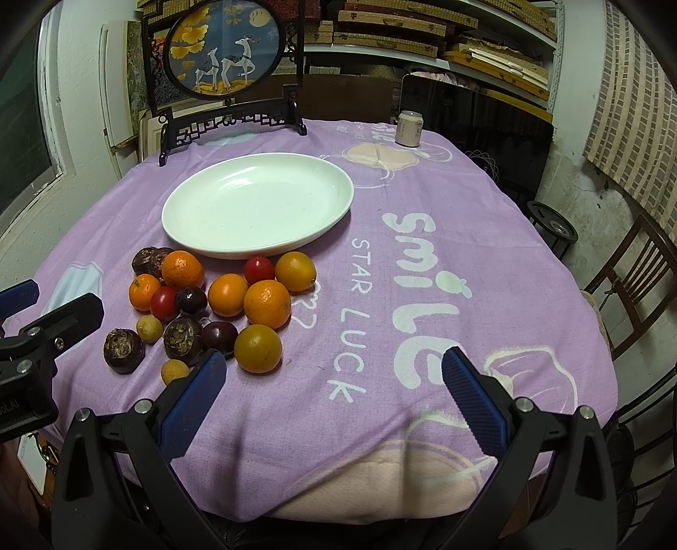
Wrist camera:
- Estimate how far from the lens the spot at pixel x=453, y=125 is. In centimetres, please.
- 107 cm
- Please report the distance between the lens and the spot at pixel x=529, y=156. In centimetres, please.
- 109 cm
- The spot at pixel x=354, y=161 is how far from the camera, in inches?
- 19 in
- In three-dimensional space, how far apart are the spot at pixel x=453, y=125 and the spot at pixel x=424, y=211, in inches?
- 43 in
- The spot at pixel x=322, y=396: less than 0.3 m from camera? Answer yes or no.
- yes
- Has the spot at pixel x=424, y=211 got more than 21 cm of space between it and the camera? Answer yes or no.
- yes
